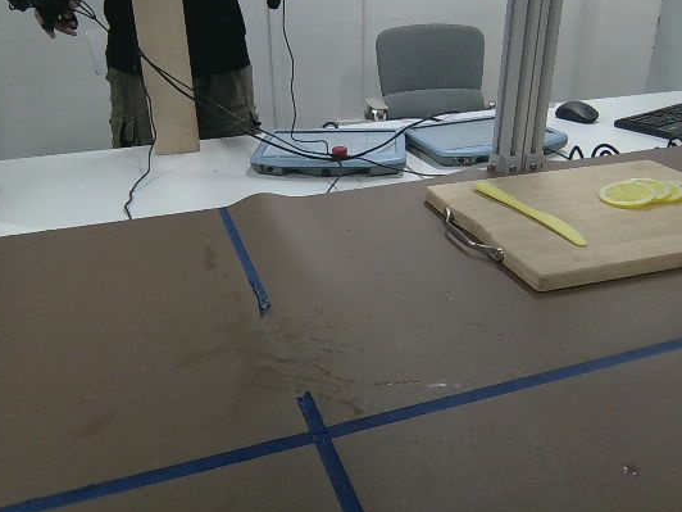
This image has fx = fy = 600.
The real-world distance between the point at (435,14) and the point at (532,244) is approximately 2.42 metres.
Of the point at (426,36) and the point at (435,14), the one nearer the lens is the point at (426,36).
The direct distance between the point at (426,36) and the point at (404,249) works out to 1.92 metres.
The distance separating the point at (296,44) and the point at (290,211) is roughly 2.04 metres.
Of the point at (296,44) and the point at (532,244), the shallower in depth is the point at (532,244).
